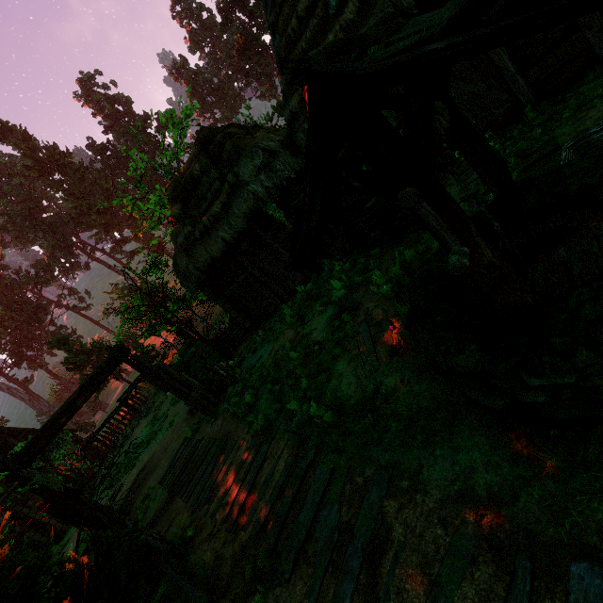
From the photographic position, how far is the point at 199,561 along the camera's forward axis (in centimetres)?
480

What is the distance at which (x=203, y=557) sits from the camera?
4.79m

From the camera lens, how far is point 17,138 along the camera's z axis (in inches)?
1716

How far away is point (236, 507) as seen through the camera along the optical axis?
5.04 metres

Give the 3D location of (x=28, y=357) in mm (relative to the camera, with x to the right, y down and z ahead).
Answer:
(-38082, 7827, 42094)

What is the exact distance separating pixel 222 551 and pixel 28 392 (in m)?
50.3

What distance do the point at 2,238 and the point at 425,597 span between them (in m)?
68.2

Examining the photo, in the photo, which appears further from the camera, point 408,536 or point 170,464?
point 170,464

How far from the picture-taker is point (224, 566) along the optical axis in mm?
4297

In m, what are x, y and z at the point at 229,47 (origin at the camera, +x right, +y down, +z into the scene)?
(-10.80, -38.06, 45.19)

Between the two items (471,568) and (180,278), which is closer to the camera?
(471,568)

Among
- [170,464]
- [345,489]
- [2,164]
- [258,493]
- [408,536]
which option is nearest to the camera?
[408,536]

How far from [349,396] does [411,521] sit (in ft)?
6.56

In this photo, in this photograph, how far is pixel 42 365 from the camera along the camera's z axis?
43.2 meters

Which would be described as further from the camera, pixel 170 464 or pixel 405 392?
pixel 170 464

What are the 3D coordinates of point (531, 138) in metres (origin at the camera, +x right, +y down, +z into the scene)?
(4.17, -2.96, 5.45)

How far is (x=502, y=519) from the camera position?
2.25 m

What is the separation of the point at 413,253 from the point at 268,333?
6.56 m

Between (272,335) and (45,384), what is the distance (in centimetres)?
9179

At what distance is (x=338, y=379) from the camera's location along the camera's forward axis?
517cm

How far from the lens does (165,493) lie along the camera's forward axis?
827 cm

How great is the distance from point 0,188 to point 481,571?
6429 cm

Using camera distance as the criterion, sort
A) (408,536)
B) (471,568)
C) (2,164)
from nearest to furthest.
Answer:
(471,568) → (408,536) → (2,164)
